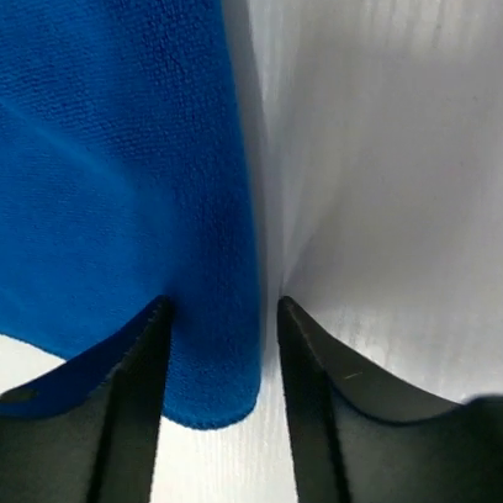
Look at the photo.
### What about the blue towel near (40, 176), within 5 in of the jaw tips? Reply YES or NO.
YES

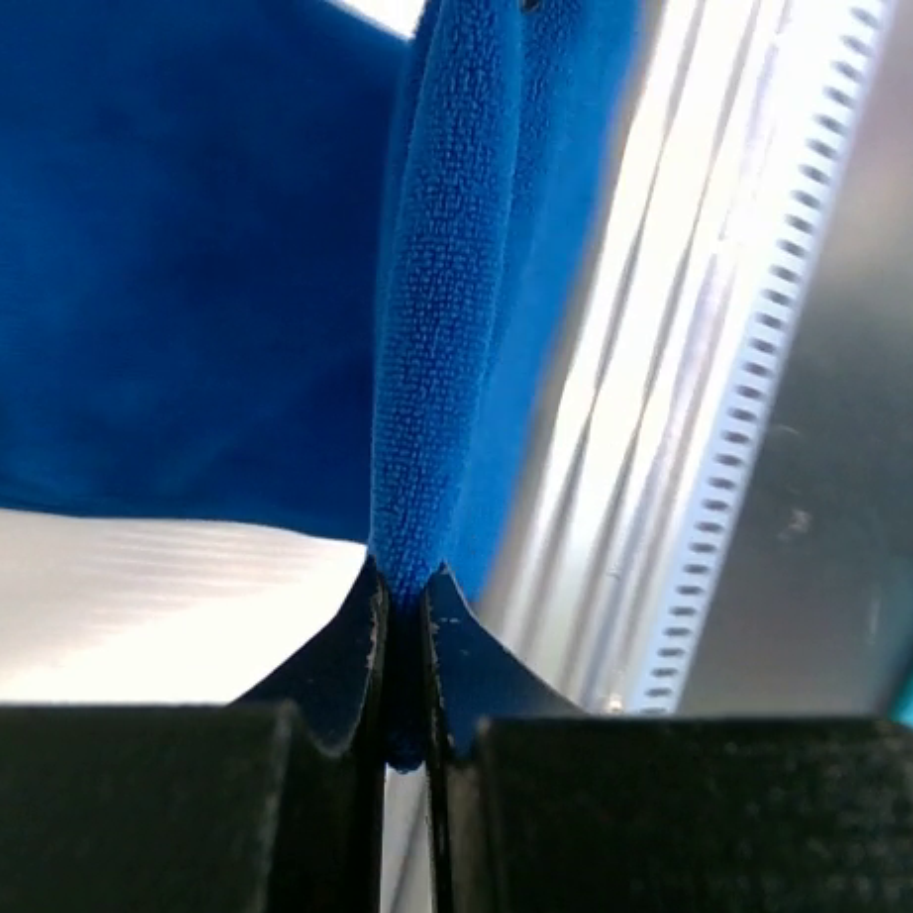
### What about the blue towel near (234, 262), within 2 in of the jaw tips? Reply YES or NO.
NO

